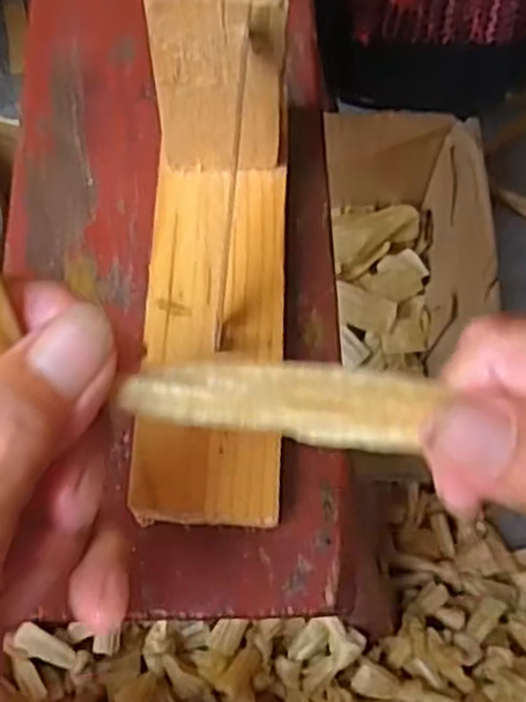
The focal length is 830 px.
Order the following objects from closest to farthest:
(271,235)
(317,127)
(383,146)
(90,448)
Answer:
(90,448) < (271,235) < (317,127) < (383,146)

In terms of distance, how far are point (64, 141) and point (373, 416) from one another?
19.0cm

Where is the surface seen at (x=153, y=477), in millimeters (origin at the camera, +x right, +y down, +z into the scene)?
(-33, 38, 246)

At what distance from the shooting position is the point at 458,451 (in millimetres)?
176

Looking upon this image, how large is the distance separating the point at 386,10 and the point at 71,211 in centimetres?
24.7

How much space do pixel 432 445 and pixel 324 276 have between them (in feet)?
0.418

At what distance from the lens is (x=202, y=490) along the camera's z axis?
245 millimetres

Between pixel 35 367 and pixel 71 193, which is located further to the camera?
pixel 71 193

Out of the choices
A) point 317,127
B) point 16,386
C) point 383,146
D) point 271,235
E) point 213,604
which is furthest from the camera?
point 383,146

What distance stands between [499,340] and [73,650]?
387 millimetres

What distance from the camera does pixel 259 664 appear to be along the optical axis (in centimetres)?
51.0

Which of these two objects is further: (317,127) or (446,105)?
(446,105)

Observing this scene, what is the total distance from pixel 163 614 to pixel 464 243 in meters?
0.338

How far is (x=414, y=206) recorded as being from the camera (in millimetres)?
604

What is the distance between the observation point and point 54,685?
1.588ft

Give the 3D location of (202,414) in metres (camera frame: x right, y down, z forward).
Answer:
(-0.013, 0.014, 0.176)

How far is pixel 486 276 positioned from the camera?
1.602 feet

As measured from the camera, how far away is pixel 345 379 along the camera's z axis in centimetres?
18.1

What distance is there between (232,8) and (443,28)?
27.8 centimetres

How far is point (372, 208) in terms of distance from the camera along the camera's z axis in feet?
2.005

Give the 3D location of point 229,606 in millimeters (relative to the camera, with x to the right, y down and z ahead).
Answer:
(-10, 77, 250)

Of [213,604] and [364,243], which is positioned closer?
[213,604]

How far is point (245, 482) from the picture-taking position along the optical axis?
0.807ft
